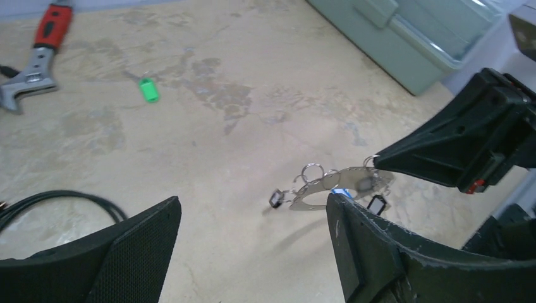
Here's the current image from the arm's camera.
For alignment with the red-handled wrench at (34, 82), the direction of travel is left.
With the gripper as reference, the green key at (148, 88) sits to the left.
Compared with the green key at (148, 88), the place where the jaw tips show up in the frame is lower.
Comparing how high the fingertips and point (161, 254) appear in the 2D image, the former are higher.
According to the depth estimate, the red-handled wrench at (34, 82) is 0.385 meters from the camera.
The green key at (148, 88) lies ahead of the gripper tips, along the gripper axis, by 0.294 meters.
